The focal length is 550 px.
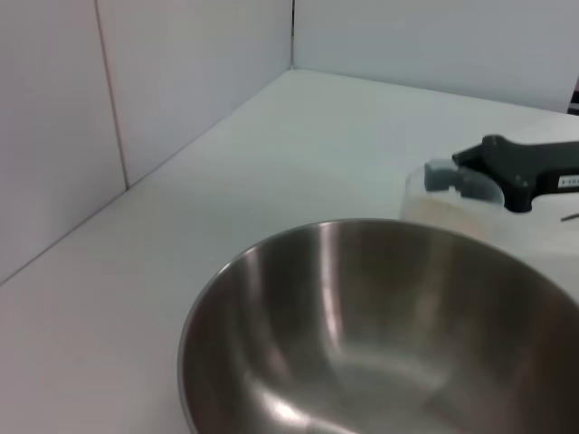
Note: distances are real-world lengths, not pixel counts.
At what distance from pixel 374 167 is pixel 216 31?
0.237 metres

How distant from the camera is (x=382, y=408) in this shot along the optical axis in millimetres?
350

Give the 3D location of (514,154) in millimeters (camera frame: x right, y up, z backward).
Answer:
(188, 53, -452)

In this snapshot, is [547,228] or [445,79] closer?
[547,228]

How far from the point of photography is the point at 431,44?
75.2 centimetres

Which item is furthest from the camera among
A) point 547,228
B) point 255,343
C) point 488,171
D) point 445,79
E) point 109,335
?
point 445,79

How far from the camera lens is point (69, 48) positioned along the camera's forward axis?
442mm

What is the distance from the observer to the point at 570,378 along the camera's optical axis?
12.03 inches

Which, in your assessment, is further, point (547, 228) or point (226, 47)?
point (226, 47)

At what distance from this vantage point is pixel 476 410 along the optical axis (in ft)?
1.130

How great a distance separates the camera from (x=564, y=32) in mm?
683

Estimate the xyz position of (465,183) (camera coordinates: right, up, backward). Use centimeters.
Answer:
(14.8, 2.9, -45.0)

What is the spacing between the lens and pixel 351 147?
2.094 ft

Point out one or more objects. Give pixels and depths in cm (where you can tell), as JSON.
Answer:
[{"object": "cup", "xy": [443, 206]}, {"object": "bowl", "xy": [389, 334], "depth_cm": 38.6}]

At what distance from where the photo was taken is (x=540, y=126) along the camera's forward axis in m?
0.685

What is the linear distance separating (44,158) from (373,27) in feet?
1.639

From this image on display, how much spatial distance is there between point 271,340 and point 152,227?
20.2cm

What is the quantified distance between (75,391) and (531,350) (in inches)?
11.31
